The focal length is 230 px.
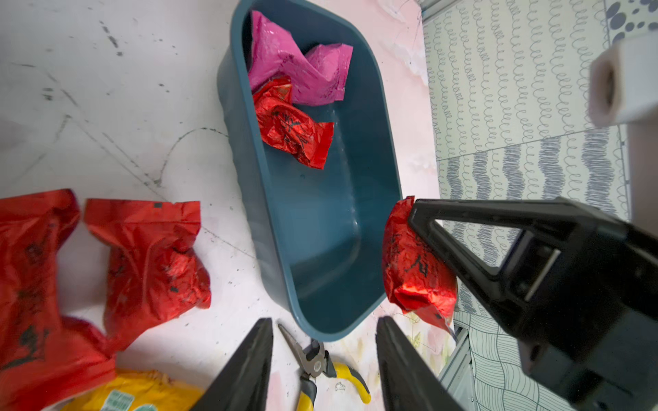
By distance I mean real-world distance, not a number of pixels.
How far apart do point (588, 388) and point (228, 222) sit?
0.736ft

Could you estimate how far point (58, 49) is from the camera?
5.18 inches

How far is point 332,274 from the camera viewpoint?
25.7 cm

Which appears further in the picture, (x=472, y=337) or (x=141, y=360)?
(x=472, y=337)

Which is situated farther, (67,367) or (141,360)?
(141,360)

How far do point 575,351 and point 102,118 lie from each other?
0.924ft

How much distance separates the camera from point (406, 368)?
0.220 feet

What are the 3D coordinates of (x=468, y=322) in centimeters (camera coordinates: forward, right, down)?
(55.5, 34.6, 27.6)

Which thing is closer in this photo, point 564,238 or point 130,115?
point 564,238

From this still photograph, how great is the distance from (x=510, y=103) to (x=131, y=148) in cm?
61.2

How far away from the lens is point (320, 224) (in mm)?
257

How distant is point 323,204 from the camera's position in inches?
10.31

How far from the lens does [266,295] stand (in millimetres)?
208

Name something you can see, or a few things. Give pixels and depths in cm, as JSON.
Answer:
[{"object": "tabletop", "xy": [106, 107], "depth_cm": 14.4}]

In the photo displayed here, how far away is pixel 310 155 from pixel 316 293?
0.424ft

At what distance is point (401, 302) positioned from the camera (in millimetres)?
147

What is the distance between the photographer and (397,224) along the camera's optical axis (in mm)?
169

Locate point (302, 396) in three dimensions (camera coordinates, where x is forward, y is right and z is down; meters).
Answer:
(0.219, -0.021, 0.174)
